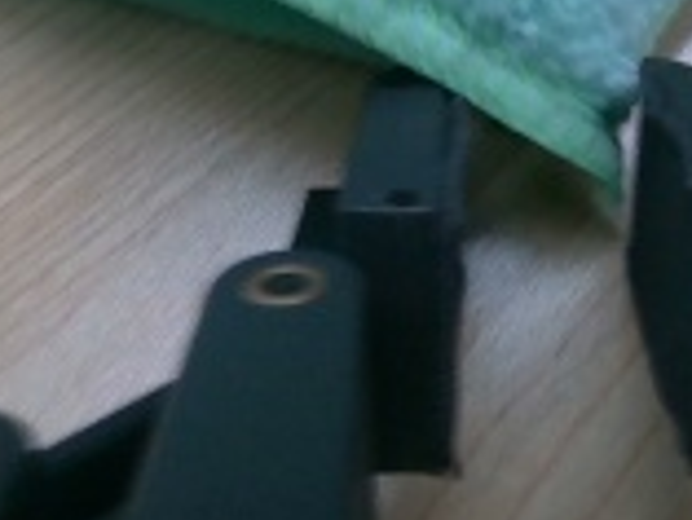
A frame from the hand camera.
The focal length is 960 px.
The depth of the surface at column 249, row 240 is 4.5 inches.
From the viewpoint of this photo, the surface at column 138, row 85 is 4.8 inches away.
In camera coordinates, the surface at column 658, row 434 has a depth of 4.0 inches.
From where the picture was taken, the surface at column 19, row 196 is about 4.7 inches away.
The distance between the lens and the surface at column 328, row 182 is 4.5 inches.
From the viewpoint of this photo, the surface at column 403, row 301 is 3.1 inches away.
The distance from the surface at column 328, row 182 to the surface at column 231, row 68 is 0.8 inches.
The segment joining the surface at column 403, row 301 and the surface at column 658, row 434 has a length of 1.6 inches.
